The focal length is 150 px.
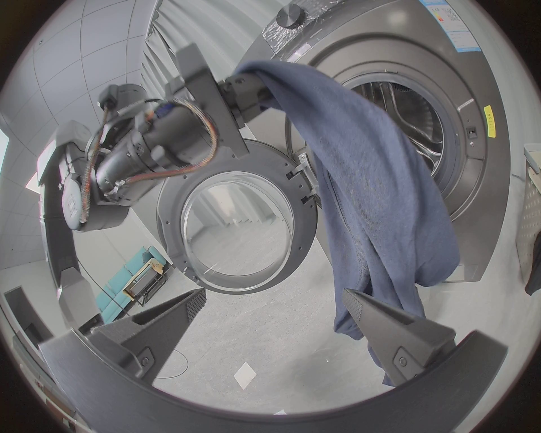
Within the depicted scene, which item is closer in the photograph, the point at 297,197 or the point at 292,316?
the point at 297,197

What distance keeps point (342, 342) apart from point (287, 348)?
20.6cm

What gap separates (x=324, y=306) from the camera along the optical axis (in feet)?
1.685

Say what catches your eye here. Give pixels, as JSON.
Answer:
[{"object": "garment", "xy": [366, 186]}]

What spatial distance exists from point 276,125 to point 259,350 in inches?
32.06

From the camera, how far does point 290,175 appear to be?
14.61 inches

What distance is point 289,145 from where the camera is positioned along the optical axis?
1.227 feet

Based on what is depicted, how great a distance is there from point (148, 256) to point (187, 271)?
3.101 metres

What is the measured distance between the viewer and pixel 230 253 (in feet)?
1.263

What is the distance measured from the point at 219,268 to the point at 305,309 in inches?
16.20

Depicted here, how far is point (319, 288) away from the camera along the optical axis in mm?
599

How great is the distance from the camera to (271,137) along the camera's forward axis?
386 millimetres

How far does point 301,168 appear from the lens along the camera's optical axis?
0.376 metres

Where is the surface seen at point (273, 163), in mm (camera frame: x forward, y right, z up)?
(346, 5, 128)

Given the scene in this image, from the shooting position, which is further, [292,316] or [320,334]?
[292,316]

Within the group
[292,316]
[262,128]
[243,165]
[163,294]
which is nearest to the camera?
[243,165]

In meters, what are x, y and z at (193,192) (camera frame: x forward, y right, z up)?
(0.331, -0.190, 0.057)

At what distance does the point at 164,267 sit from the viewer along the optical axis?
95.11 inches
